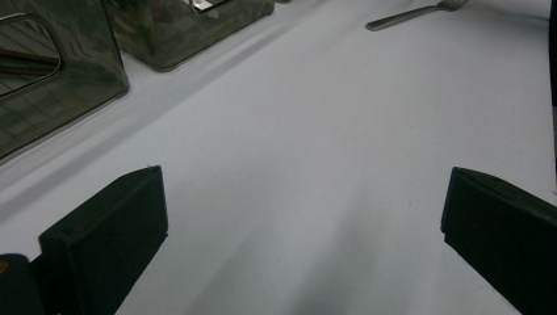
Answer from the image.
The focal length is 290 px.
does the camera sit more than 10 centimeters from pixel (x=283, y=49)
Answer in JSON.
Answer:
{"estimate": true}
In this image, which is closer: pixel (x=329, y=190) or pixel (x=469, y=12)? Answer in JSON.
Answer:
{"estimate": "pixel (x=329, y=190)"}
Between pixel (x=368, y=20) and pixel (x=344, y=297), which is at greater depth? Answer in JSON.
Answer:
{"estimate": "pixel (x=368, y=20)"}
